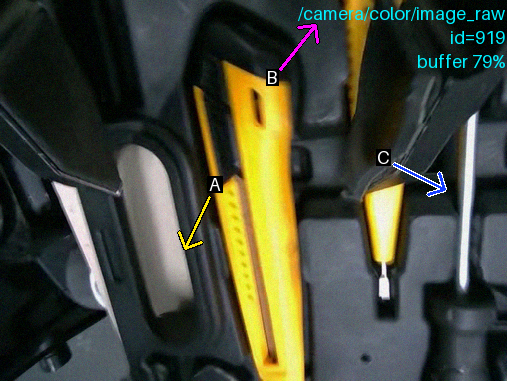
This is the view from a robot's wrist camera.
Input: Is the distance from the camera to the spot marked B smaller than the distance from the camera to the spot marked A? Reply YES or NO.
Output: YES
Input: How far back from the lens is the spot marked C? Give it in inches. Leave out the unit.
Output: 4.3
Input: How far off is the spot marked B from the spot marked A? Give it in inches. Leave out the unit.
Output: 3.6
